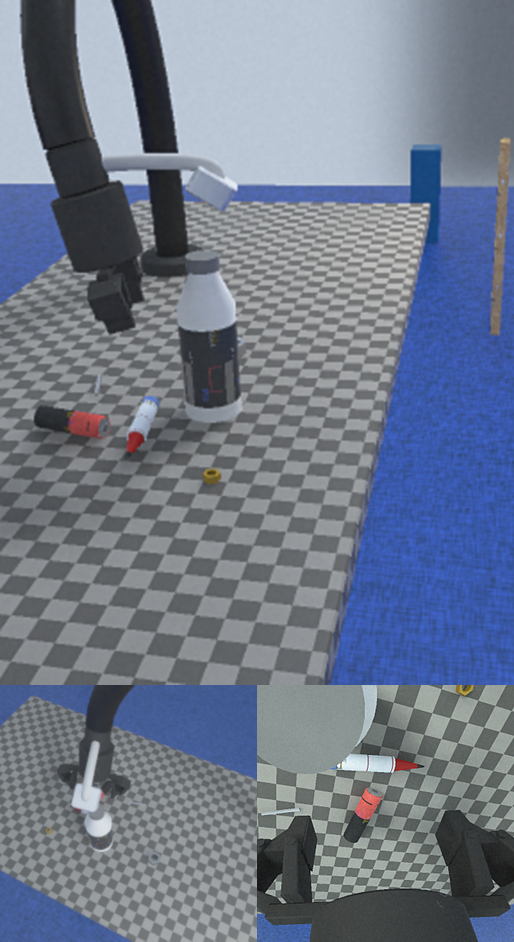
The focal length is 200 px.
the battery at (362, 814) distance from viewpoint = 8.8 inches
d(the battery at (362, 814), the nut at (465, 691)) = 6.1 inches
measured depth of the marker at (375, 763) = 7.7 inches
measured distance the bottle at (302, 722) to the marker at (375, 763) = 6.2 inches
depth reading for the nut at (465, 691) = 7.5 inches
